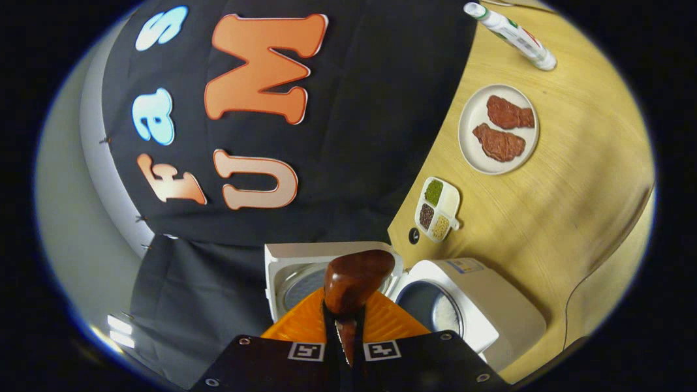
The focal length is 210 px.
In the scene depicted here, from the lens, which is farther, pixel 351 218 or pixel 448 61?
pixel 351 218

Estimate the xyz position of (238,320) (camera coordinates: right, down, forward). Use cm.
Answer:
(-53.1, 70.1, 75.2)

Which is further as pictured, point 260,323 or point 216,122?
point 260,323

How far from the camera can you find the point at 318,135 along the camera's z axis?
1.961ft

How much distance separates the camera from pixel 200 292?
30.80 inches

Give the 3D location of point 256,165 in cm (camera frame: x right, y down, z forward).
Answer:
(-29.6, -10.9, 62.2)

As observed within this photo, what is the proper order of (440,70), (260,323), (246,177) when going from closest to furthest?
(440,70), (246,177), (260,323)

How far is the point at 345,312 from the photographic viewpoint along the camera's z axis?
101 mm

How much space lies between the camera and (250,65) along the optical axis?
0.40 metres

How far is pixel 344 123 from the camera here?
1.921 feet

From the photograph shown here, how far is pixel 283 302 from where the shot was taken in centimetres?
29.2

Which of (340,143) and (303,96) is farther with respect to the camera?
(340,143)

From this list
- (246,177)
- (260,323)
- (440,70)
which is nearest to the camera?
(440,70)

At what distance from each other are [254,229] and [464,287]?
2.514 ft

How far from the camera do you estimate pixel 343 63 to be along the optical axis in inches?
17.84

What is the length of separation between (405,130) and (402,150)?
8.4 centimetres

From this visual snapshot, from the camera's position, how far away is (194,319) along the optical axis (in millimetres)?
637

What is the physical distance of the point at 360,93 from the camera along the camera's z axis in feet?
1.72

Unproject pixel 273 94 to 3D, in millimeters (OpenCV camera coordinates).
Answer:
(-200, -310, 480)

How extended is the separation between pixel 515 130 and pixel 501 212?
190 mm

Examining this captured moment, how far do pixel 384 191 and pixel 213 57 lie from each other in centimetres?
78.8

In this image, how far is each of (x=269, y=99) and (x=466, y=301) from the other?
0.65 m

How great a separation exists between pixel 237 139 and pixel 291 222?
0.42 m
